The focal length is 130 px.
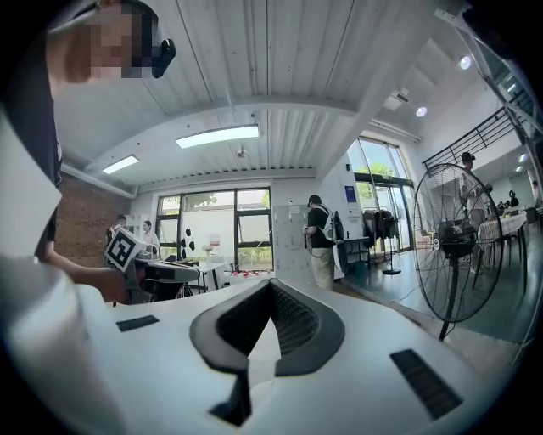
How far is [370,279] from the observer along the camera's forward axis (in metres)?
1.869

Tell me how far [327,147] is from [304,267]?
2.462m

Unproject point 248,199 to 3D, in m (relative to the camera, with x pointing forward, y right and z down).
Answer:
(3.505, -0.623, -0.465)

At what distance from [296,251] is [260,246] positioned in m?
1.104

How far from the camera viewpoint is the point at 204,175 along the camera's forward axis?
10.311 ft

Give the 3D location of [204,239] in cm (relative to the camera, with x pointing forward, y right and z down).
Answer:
(325.5, -179.6, 63.4)

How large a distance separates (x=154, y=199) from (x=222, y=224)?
2.483 m

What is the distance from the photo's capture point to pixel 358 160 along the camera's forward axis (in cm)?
374.6

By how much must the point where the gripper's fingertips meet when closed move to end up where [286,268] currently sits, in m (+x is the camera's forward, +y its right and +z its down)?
(2.315, 0.319, 0.996)

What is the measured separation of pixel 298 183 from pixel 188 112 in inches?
109.10

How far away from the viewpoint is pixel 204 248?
2257 mm

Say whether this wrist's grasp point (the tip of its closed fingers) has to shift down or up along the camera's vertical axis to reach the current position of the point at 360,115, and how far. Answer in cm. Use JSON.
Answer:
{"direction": "up", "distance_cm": 141.8}

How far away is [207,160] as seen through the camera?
258.6cm

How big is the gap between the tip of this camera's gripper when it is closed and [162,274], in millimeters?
231

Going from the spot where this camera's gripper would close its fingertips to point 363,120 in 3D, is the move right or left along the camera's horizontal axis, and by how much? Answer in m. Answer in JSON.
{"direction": "right", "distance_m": 1.316}

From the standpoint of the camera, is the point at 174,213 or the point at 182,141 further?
the point at 174,213

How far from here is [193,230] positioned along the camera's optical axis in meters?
3.296

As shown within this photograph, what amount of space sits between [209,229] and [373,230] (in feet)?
14.377

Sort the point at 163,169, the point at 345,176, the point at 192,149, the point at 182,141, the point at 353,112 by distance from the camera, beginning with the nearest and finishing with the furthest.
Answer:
the point at 353,112, the point at 182,141, the point at 192,149, the point at 163,169, the point at 345,176

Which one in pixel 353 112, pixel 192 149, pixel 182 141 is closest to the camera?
pixel 353 112

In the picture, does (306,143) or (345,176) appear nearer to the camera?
(306,143)

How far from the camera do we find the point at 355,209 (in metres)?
3.119

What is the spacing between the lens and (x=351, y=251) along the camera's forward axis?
2841mm

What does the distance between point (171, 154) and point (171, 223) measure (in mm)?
2120

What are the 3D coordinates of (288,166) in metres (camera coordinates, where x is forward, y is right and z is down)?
(3.114, 0.465, -1.268)

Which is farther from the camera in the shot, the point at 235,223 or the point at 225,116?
the point at 235,223

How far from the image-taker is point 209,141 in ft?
5.194
